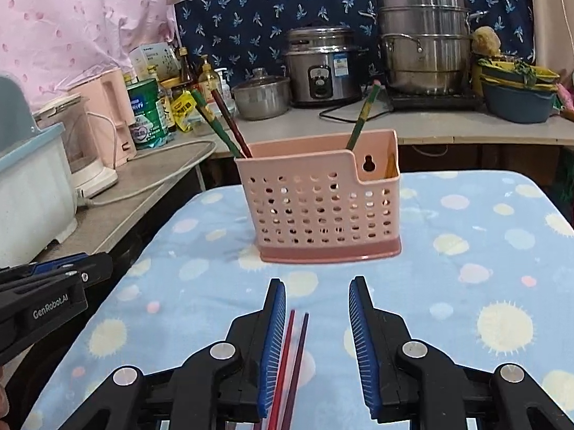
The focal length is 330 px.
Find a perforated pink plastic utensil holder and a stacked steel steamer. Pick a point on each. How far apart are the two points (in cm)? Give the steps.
Perforated pink plastic utensil holder: pixel (323, 206), depth ≈ 37.3 cm
Stacked steel steamer: pixel (425, 39), depth ≈ 74.5 cm
Difference in the image plane ≈ 53.0 cm
Depth difference = 74.5 - 37.3 = 37.2 cm
Straight-line distance = √(difference in the image plane² + depth difference²) = √(53.0² + 37.2²) = 64.8 cm
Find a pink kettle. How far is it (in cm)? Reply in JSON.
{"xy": [103, 125], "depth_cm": 64.7}
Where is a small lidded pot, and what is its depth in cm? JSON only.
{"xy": [261, 96], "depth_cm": 93.7}
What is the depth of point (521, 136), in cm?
64.5
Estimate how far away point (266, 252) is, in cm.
42.6
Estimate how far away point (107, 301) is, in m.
0.38
